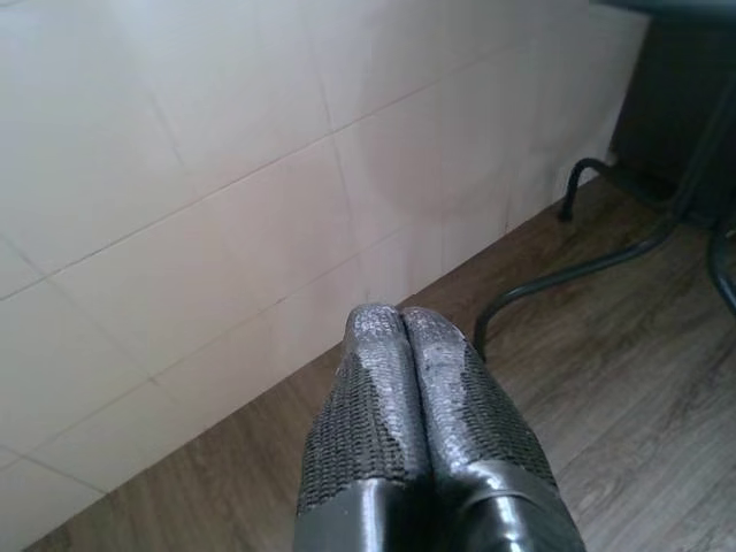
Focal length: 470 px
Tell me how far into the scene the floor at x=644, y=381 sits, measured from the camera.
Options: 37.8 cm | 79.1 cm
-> 79.1 cm
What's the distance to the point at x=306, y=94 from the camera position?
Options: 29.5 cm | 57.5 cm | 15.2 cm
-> 57.5 cm
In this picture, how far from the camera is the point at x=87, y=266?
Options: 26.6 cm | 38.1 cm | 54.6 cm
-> 54.6 cm
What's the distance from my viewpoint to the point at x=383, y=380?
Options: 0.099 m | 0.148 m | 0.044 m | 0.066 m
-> 0.066 m
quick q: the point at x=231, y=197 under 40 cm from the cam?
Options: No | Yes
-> No
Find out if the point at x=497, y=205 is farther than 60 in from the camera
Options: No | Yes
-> No
